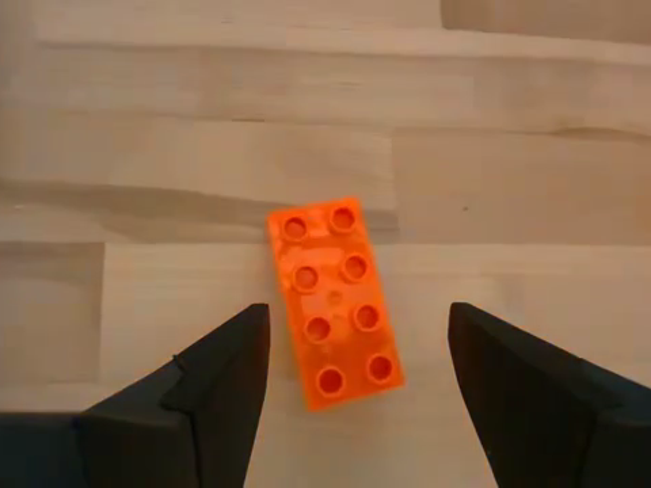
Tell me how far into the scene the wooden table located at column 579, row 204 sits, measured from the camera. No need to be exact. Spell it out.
twenty centimetres

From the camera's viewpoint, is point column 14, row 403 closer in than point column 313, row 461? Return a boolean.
true

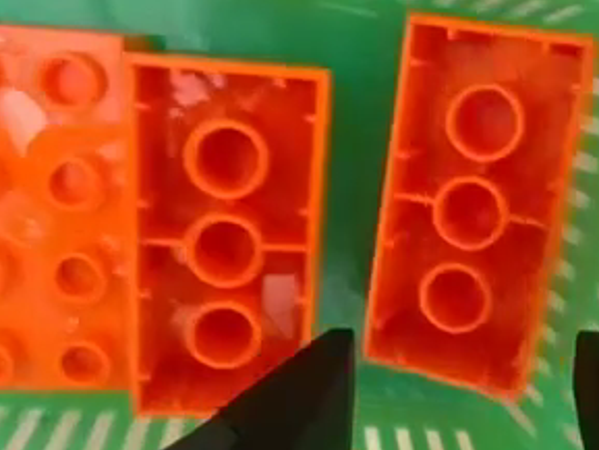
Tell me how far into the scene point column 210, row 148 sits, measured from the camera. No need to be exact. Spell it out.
twelve centimetres

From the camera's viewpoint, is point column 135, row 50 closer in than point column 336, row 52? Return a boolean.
true

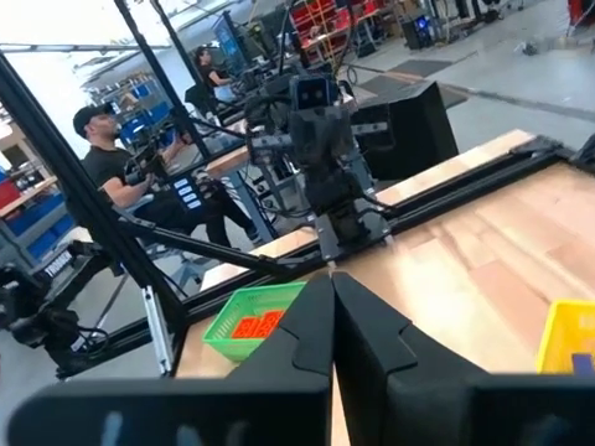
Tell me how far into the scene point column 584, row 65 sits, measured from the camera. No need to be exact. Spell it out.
three hundred five centimetres

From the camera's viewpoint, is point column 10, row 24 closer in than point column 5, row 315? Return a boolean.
false

